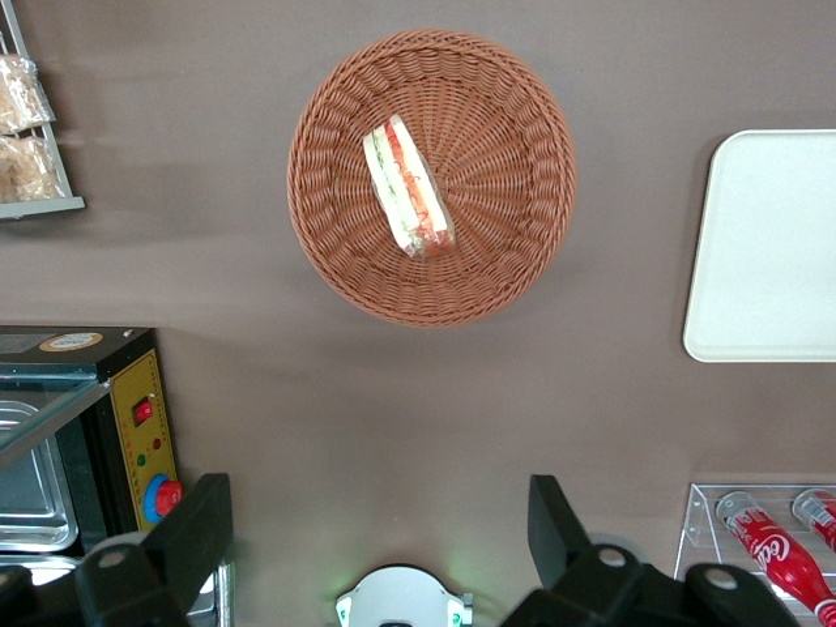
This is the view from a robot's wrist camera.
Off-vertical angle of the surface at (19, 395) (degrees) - 80°
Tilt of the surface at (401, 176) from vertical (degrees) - 47°
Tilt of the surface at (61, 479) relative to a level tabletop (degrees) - 26°
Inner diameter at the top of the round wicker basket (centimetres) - 27.4 cm
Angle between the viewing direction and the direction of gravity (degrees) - 17°
